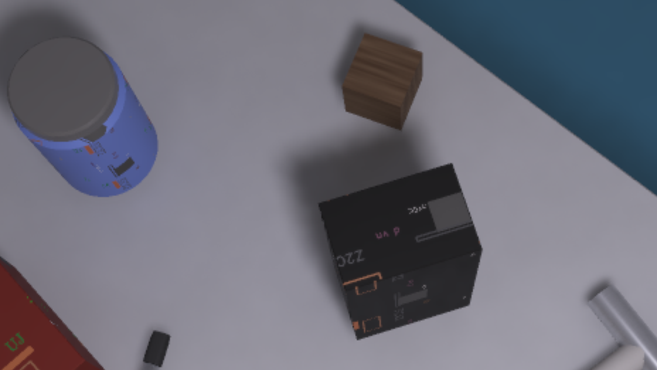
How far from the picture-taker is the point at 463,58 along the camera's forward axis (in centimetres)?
95.8

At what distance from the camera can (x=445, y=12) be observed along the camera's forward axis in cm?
195.1

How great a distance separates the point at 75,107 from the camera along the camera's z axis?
2.682 ft

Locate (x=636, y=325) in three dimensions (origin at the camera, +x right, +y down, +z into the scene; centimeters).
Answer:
(24.2, 11.0, 84.3)

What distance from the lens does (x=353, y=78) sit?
90.2 cm

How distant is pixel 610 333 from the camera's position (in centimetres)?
85.6

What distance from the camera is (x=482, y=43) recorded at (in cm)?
192.6

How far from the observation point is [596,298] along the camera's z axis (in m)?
0.855

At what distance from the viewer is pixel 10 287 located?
841 millimetres

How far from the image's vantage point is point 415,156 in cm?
93.1
